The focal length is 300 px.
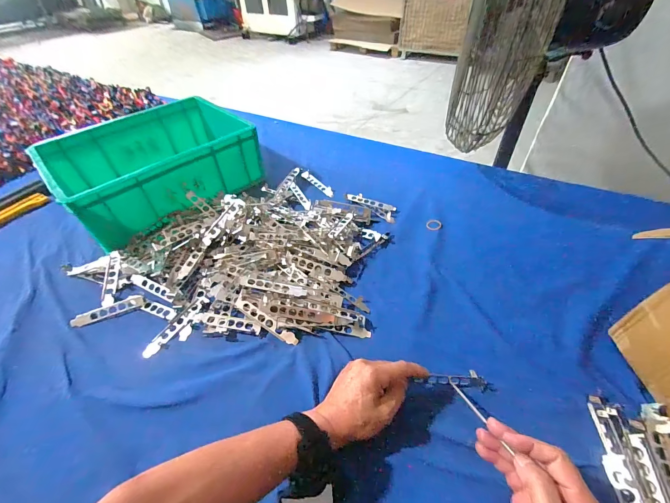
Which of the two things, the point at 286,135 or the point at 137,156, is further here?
the point at 286,135

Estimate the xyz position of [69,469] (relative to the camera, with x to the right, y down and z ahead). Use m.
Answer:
(-0.333, 0.273, 0.376)

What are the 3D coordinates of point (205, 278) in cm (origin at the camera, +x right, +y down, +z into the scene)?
(-23.8, 5.0, 55.1)

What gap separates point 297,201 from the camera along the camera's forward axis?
0.72 metres

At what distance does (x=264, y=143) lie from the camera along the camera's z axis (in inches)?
36.49

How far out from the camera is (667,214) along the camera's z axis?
0.59 metres

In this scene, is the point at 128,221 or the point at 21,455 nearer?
the point at 21,455

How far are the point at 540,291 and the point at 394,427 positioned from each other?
334mm

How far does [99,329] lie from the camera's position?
0.51 m

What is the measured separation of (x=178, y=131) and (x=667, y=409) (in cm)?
111.2

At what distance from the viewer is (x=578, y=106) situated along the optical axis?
84.1 cm

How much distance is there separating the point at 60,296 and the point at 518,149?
4.246 ft

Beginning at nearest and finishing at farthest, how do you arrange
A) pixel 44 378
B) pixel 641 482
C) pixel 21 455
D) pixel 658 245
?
pixel 641 482 < pixel 21 455 < pixel 44 378 < pixel 658 245

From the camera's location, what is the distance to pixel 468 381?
1.334ft

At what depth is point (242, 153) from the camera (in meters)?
0.71

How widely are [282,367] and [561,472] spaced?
0.33 m

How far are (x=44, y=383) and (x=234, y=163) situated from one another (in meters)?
0.52

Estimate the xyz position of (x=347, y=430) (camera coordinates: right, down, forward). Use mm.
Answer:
(14, 199, 336)

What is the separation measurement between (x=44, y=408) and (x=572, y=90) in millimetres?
1310

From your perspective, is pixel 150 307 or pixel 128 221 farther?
pixel 128 221

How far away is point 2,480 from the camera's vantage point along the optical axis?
369 millimetres

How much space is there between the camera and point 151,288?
0.55 meters

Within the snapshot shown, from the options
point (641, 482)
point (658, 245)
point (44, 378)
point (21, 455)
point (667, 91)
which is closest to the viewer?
point (641, 482)
